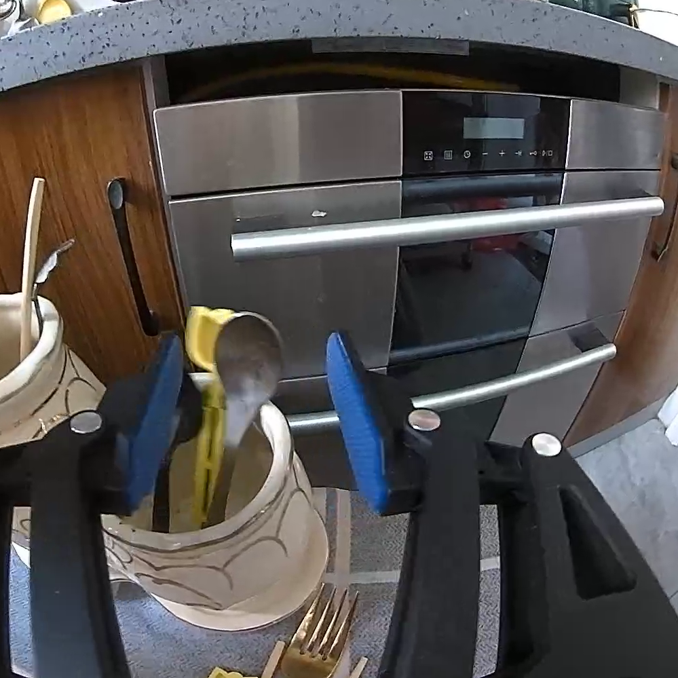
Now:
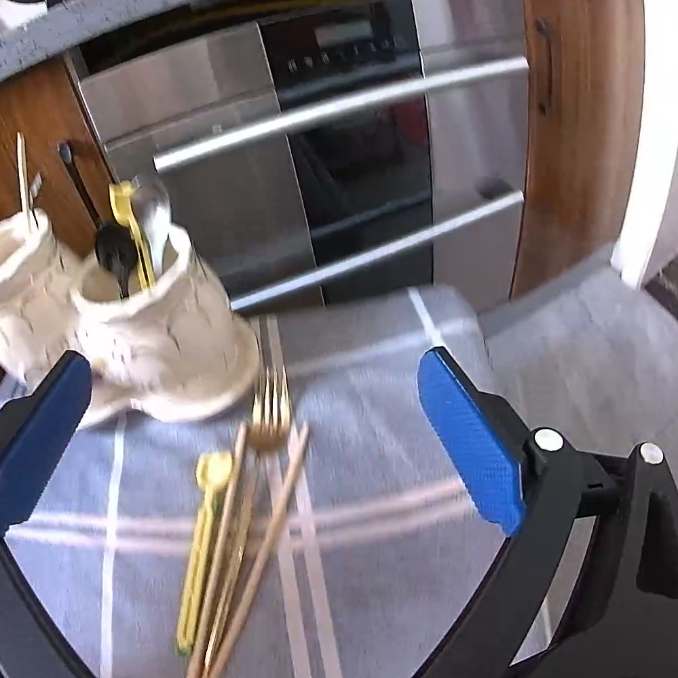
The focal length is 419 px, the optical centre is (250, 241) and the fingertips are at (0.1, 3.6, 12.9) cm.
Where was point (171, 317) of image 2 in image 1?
[235, 551]
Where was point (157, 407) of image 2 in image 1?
[172, 606]
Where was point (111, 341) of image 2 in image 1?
[128, 556]
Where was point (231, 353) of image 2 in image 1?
[293, 575]
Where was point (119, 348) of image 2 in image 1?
[135, 564]
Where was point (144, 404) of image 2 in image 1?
[153, 595]
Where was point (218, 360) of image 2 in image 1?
[277, 584]
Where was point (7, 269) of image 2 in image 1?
out of view
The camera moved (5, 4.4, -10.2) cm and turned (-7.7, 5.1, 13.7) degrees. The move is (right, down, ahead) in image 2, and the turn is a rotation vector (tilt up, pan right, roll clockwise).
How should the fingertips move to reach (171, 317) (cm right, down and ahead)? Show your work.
Match in image 1: (235, 551)
Lens distortion: too large to triangulate
Depth ≈ 22.3 cm
Right of the camera ≈ -4.3 cm
Down from the camera ≈ 4.2 cm
Offset = (right, down, depth) - fingertips = (-4.3, 4.2, 22.3) - (0.1, 3.6, 12.9) = (-4.4, 0.6, 9.4) cm
Between the fingers? no
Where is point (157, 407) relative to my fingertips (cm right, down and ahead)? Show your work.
Match in image 1: (172, 606)
Lens distortion: too large to triangulate
Depth ≈ 26.5 cm
Right of the camera ≈ -6.3 cm
Down from the camera ≈ 11.3 cm
Offset = (right, down, depth) - fingertips = (-6.3, 11.3, 26.5) - (0.1, 3.6, 12.9) = (-6.4, 7.7, 13.6) cm
Between the fingers? no
